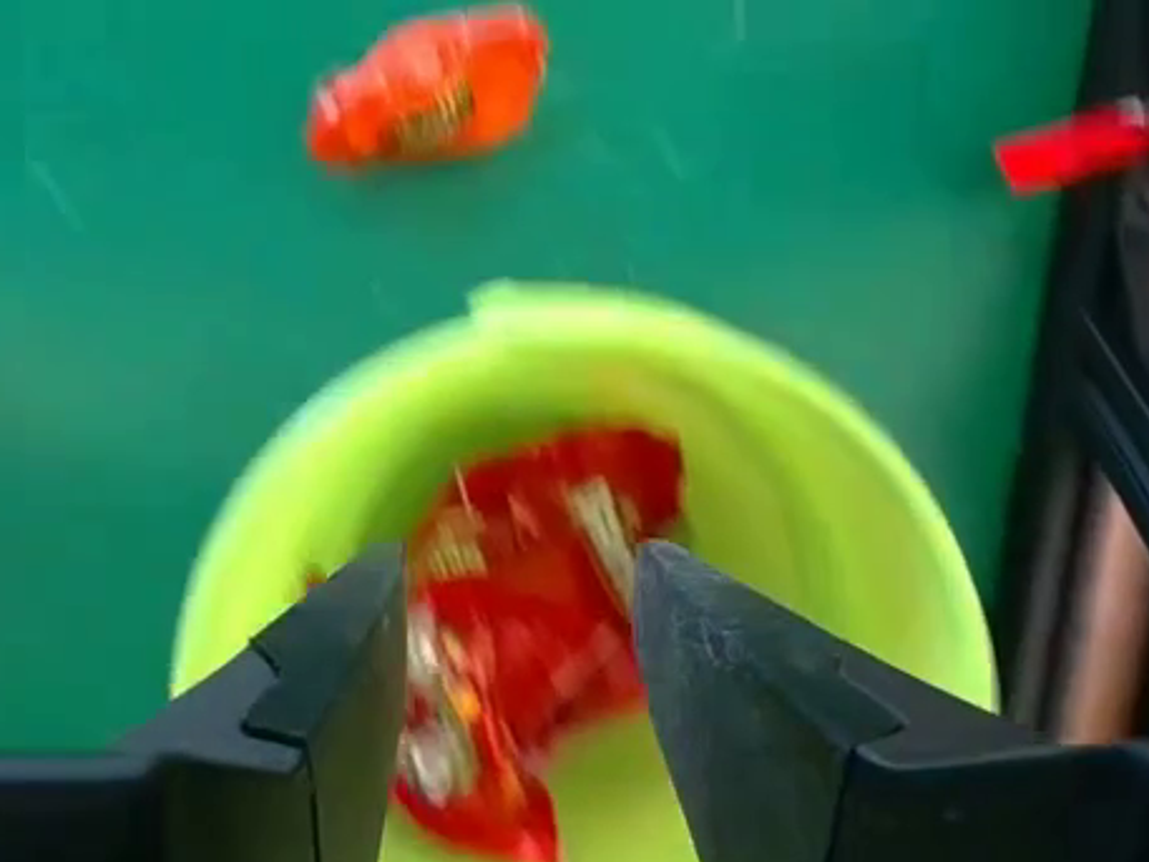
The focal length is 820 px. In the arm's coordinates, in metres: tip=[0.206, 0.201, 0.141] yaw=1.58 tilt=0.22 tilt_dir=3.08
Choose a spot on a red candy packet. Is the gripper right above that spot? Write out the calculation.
Red candy packet: pixel (531, 531)
Spot straight below the gripper: (495, 453)
Error right in the image ≈ 0.010 m
Error up in the image ≈ -0.021 m
Image right, in the arm's axes = (cos(yaw), sin(yaw)) = (cos(1.58), sin(1.58)) = (-0.009, 1.000)
Image up, in the arm's axes = (-sin(yaw), cos(yaw)) = (-1.000, -0.009)
Move = error right · image right + error up · image up = 0.010 · (-0.009, 1.000) + (-0.021) · (-1.000, -0.009) = (0.021, 0.010) m
New position = tip + move = (0.206, 0.201) + (0.021, 0.010) = (0.227, 0.211) m
Length of the move = √(0.021² + 0.010²) = 0.023 m
Lined up (within 0.02 m)? 0.023 ≥ 0.02, so no
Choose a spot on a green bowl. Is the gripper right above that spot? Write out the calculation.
Green bowl: pixel (810, 506)
Spot straight below the gripper: (495, 453)
Error right in the image ≈ 0.064 m
Error up in the image ≈ -0.003 m
Image right, in the arm's axes = (cos(yaw), sin(yaw)) = (cos(1.58), sin(1.58)) = (-0.009, 1.000)
Image up, in the arm's axes = (-sin(yaw), cos(yaw)) = (-1.000, -0.009)
Move = error right · image right + error up · image up = 0.064 · (-0.009, 1.000) + (-0.003) · (-1.000, -0.009) = (0.002, 0.064) m
New position = tip + move = (0.206, 0.201) + (0.002, 0.064) = (0.208, 0.265) m
Length of the move = √(0.002² + 0.064²) = 0.064 m
Lined up (within 0.02 m)? 0.064 ≥ 0.02, so no
